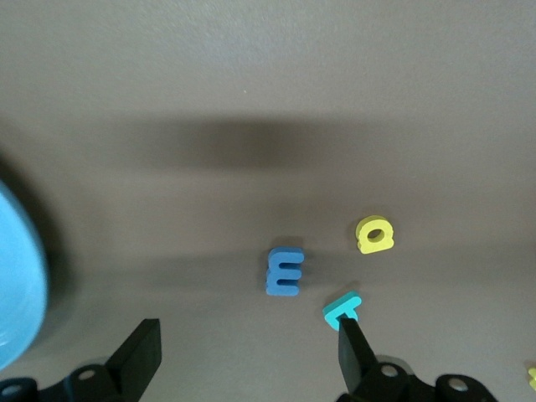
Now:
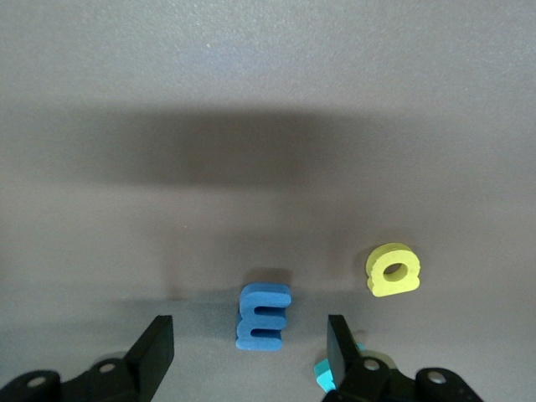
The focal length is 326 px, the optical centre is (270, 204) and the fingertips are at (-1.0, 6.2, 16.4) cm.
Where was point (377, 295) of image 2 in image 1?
[364, 252]
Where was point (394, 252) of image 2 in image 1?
[374, 221]
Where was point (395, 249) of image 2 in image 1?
[375, 219]
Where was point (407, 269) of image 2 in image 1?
[384, 233]
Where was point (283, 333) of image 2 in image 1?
[299, 282]
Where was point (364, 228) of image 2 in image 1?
[353, 204]
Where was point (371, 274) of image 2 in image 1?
[359, 237]
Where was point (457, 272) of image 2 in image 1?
[421, 235]
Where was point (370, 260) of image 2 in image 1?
[358, 227]
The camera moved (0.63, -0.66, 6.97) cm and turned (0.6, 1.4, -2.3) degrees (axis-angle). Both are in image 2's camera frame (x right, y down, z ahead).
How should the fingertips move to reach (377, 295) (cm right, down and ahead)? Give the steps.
In image 1: (364, 252)
Lens distortion: small
Corrected for the turn = (364, 252) rotated by (-0.6, -1.4, 2.3) degrees = (354, 259)
Disparity in y = 259 − 295 = -36 px
Pixels from centre = 259 − 204 = 55 px
Depth = (focal length × move down − pixels from centre × move ahead) ÷ disparity = (326 × (-0.66) − 55 × 6.97) ÷ (-36) = (-215.16 − 383.35) ÷ (-36) = -598.51 ÷ (-36) = 16.6 cm
Right of the camera = (x − centre x) × depth ÷ focal length = (377 − 270) × 16.6 ÷ 326 = 5.4 cm
Down from the camera = (y − centre y) × depth ÷ focal length = (295 − 204) × 16.6 ÷ 326 = 4.6 cm
Offset = (right, down, depth) − fingertips = (5.4, 4.6, 16.6) − (-1.0, 6.2, 16.4) = (6.4, -1.6, 0.2) cm
If I closed now, would that point be between the fingertips? no
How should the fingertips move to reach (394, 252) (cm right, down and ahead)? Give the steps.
In image 1: (374, 221)
Lens distortion: small
Corrected for the turn = (374, 221) rotated by (-0.6, -1.4, 2.3) degrees = (365, 228)
Disparity in x = 365 − 394 = -29 px
Pixels from centre = 365 − 270 = 95 px
Depth = (focal length × move right − pixels from centre × move ahead) ÷ disparity = (326 × 0.63 − 95 × 6.97) ÷ (-29) = (205.38 − 662.15) ÷ (-29) = -456.77 ÷ (-29) = 15.8 cm
Right of the camera = (x − centre x) × depth ÷ focal length = (394 − 270) × 15.8 ÷ 326 = 6.0 cm
Down from the camera = (y − centre y) × depth ÷ focal length = (252 − 204) × 15.8 ÷ 326 = 2.3 cm
Offset = (right, down, depth) − fingertips = (6.0, 2.3, 15.8) − (-1.0, 6.2, 16.4) = (7.0, -3.9, -0.6) cm
If I closed now, would that point be between the fingertips? no
